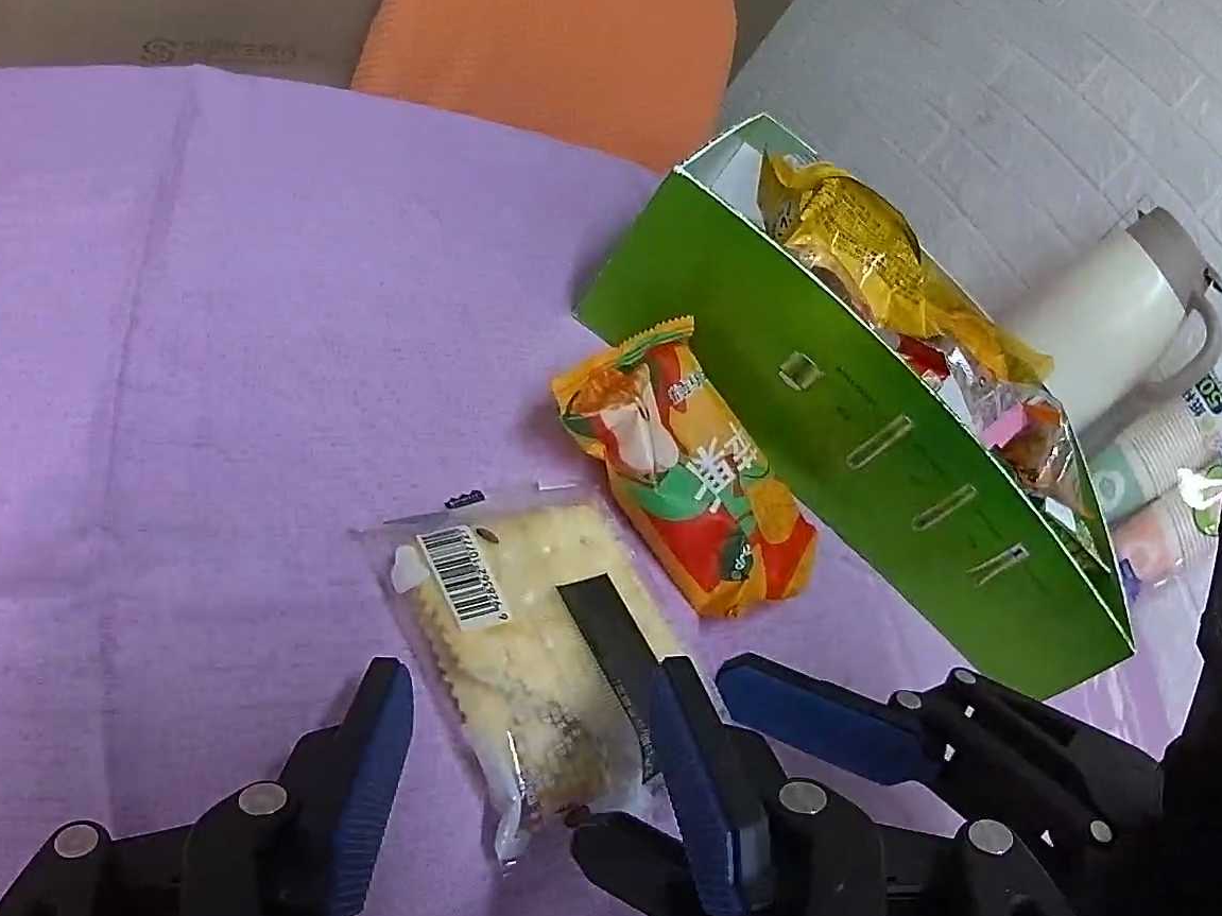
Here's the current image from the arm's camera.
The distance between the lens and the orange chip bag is 17 cm.
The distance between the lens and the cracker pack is 13 cm.
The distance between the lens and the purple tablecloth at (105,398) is 13 cm.
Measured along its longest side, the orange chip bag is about 9 cm.
